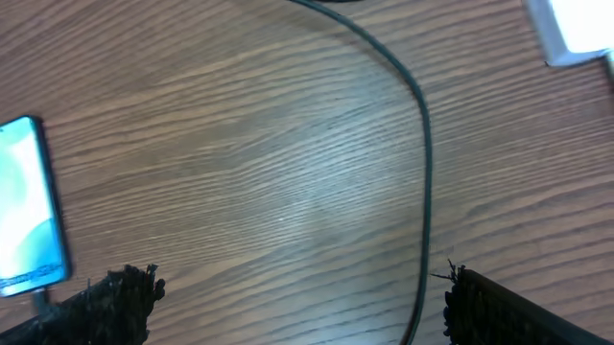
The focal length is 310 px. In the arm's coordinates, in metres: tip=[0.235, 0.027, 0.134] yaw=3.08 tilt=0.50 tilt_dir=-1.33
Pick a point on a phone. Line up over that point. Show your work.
Phone: at (23, 207)
Spot straight below the gripper: (336, 225)
Offset right in the image ≈ -0.289 m
Offset up in the image ≈ 0.009 m
Image right, in the arm's axes = (cos(yaw), sin(yaw)) = (cos(3.08), sin(3.08)) = (-0.998, 0.062)
Image up, in the arm's axes = (-sin(yaw), cos(yaw)) = (-0.062, -0.998)
Move = offset right × image right + offset up × image up = -0.289 × (-0.998, 0.062) + 0.009 × (-0.062, -0.998) = (0.288, -0.027) m
Target = tip + move = (0.235, 0.027) + (0.288, -0.027) = (0.523, 0.000) m
Distance to move = √(0.288² + (-0.027)²) = 0.289 m
Lined up before the move (within 0.02 m)? 0.289 ≥ 0.02, so no
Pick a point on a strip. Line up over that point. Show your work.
Strip: at (576, 23)
Spot straight below the gripper: (336, 225)
Offset right in the image ≈ 0.149 m
Offset up in the image ≈ 0.131 m
Image right, in the arm's axes = (cos(yaw), sin(yaw)) = (cos(3.08), sin(3.08)) = (-0.998, 0.062)
Image up, in the arm's axes = (-sin(yaw), cos(yaw)) = (-0.062, -0.998)
Move = offset right × image right + offset up × image up = 0.149 × (-0.998, 0.062) + 0.131 × (-0.062, -0.998) = (-0.157, -0.121) m
Target = tip + move = (0.235, 0.027) + (-0.157, -0.121) = (0.078, -0.094) m
Distance to move = √((-0.157)² + (-0.121)²) = 0.198 m
Lined up before the move (within 0.02 m)? 0.198 ≥ 0.02, so no
